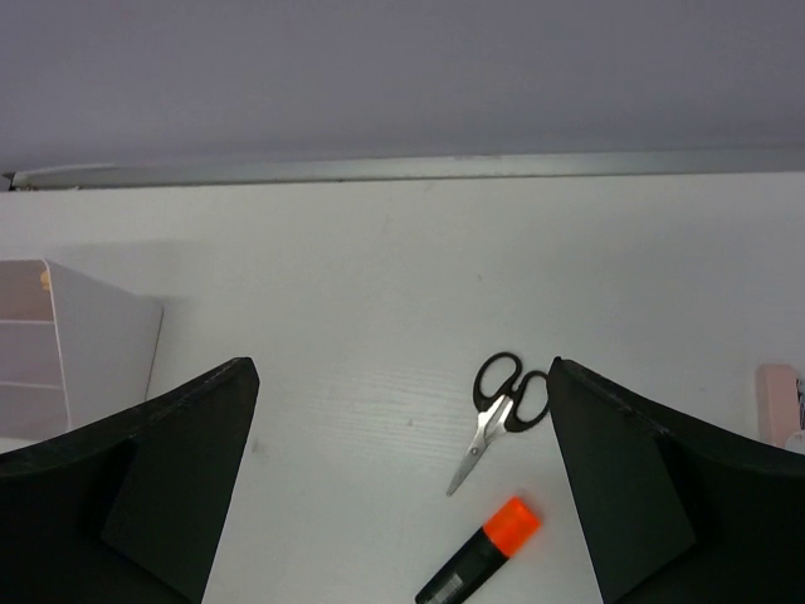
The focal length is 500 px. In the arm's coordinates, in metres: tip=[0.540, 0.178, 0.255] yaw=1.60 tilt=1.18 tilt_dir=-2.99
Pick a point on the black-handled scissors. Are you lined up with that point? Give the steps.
Black-handled scissors: pixel (498, 418)
Where the gripper would land, going straight down: (499, 421)
Gap right in the picture ≈ 0.000 m
Gap up in the picture ≈ 0.002 m
Picture right, in the arm's axes = (cos(yaw), sin(yaw)) = (cos(1.60), sin(1.60)) = (-0.029, 1.000)
Picture up, in the arm's axes = (-sin(yaw), cos(yaw)) = (-1.000, -0.029)
Move = gap right × picture right + gap up × picture up = 0.000 × (-0.029, 1.000) + 0.002 × (-1.000, -0.029) = (-0.002, 0.000) m
New position = tip + move = (0.540, 0.178) + (-0.002, 0.000) = (0.538, 0.178) m
Length of the move = √((-0.002)² + 0.000²) = 0.002 m
Lined up (within 0.02 m)? 0.002 < 0.02, so yes
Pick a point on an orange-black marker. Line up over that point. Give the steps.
Orange-black marker: pixel (498, 540)
Where the gripper would land, going straight down: (499, 421)
Gap right in the picture ≈ -0.003 m
Gap up in the picture ≈ -0.081 m
Picture right, in the arm's axes = (cos(yaw), sin(yaw)) = (cos(1.60), sin(1.60)) = (-0.029, 1.000)
Picture up, in the arm's axes = (-sin(yaw), cos(yaw)) = (-1.000, -0.029)
Move = gap right × picture right + gap up × picture up = -0.003 × (-0.029, 1.000) + (-0.081) × (-1.000, -0.029) = (0.081, -0.001) m
New position = tip + move = (0.540, 0.178) + (0.081, -0.001) = (0.621, 0.177) m
Length of the move = √(0.081² + (-0.001)²) = 0.081 m
Lined up already (within 0.02 m)? 0.081 ≥ 0.02, so no
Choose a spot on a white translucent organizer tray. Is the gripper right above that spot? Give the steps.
White translucent organizer tray: pixel (77, 334)
Where the gripper would land, going straight down: (499, 421)
Gap right in the picture ≈ -0.329 m
Gap up in the picture ≈ 0.071 m
Picture right, in the arm's axes = (cos(yaw), sin(yaw)) = (cos(1.60), sin(1.60)) = (-0.029, 1.000)
Picture up, in the arm's axes = (-sin(yaw), cos(yaw)) = (-1.000, -0.029)
Move = gap right × picture right + gap up × picture up = -0.329 × (-0.029, 1.000) + 0.071 × (-1.000, -0.029) = (-0.061, -0.331) m
New position = tip + move = (0.540, 0.178) + (-0.061, -0.331) = (0.479, -0.153) m
Length of the move = √((-0.061)² + (-0.331)²) = 0.337 m
Lined up (within 0.02 m)? 0.337 ≥ 0.02, so no
